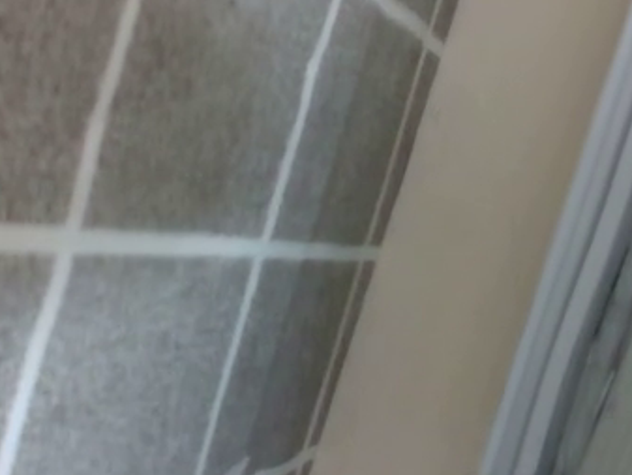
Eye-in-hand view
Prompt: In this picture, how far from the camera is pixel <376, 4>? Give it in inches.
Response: roughly 6.7 inches

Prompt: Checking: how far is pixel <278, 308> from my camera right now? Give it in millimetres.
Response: roughly 169 millimetres

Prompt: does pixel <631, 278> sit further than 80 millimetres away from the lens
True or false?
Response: true

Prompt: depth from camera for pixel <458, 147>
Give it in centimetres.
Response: roughly 20.5 centimetres

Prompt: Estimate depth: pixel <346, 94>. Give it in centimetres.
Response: roughly 16.9 centimetres

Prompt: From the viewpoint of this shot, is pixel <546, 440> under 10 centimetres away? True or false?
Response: false

